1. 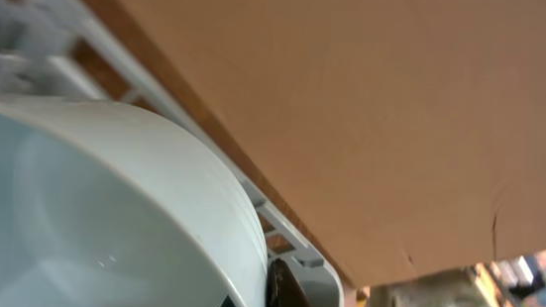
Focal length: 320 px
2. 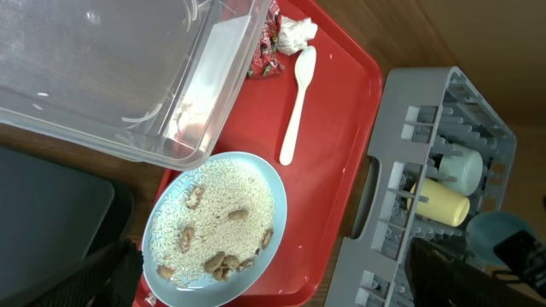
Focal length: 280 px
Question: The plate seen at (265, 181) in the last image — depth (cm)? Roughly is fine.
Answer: 36

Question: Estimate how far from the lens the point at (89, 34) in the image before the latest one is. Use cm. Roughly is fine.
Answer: 22

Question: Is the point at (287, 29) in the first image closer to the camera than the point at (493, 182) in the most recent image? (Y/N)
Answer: Y

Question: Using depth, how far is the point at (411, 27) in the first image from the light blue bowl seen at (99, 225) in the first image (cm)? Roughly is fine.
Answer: 31

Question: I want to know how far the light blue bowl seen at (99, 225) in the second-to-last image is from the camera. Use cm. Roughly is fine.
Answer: 13

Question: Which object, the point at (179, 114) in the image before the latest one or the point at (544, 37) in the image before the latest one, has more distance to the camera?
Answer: point at (544, 37) in the image before the latest one

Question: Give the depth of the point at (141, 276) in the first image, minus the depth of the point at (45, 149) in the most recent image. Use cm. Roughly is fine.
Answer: -9

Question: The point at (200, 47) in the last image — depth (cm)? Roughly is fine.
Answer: 28

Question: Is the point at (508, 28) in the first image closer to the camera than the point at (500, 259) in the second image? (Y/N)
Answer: Y

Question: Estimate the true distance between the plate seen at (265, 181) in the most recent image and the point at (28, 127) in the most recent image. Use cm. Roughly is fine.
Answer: 24

